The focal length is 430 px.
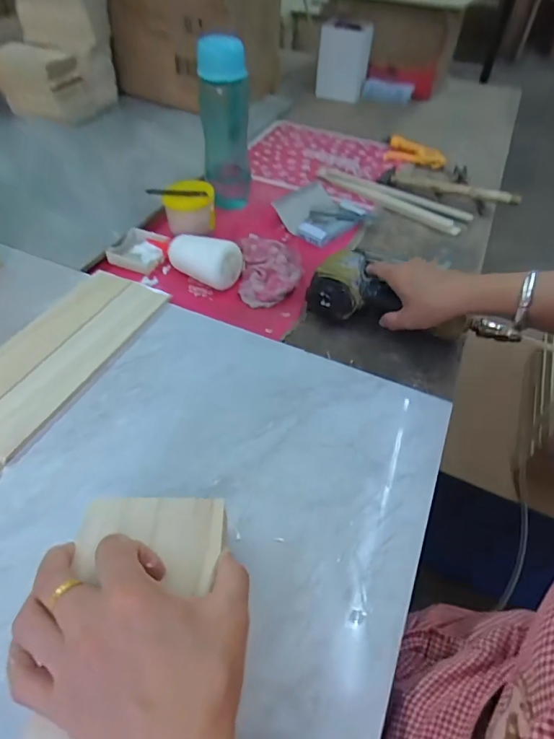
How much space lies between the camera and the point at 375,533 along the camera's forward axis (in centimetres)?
37.6

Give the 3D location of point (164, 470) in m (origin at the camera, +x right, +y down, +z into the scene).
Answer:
(-0.107, 0.095, 0.407)

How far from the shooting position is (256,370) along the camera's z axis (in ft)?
1.611

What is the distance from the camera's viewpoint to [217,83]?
0.607 m

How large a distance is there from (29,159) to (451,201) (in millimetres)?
752

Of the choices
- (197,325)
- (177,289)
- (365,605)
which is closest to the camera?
(365,605)

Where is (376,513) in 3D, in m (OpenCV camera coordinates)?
(0.090, 0.129, 0.387)

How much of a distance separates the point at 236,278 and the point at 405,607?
1.463 ft

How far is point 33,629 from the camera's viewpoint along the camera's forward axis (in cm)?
24.1

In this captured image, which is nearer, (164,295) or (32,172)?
(164,295)

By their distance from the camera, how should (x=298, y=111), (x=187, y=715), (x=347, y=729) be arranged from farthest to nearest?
1. (x=298, y=111)
2. (x=347, y=729)
3. (x=187, y=715)

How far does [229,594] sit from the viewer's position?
0.839 ft

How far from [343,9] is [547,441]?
118.6cm

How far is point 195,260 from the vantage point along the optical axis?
1.929 feet

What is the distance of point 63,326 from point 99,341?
0.048 m

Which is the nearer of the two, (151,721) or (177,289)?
(151,721)

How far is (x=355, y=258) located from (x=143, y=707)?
19.73 inches

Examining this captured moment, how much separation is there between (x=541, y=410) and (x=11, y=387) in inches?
28.69

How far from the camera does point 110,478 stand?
1.304 ft

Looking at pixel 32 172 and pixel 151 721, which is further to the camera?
pixel 32 172

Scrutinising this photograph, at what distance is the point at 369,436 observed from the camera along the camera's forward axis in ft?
1.437

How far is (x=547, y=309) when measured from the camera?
39.5 cm

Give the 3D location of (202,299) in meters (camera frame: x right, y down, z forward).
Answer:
(-0.104, -0.097, 0.600)
